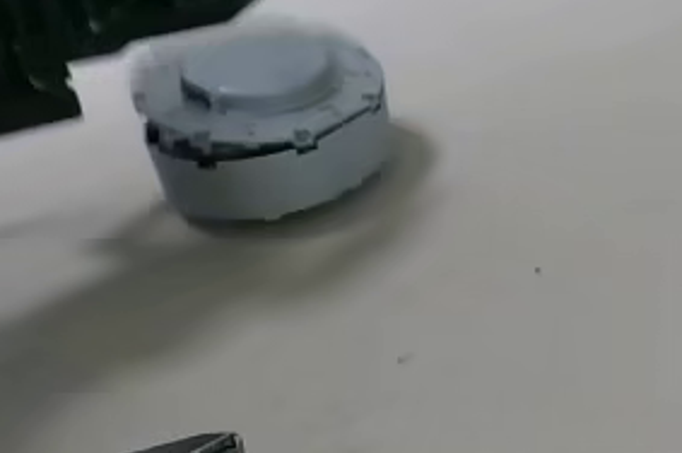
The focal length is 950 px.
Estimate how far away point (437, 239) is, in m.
0.331
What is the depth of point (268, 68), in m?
0.327
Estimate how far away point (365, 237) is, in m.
0.339
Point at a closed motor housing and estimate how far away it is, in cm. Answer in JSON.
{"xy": [268, 126], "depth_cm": 31.4}
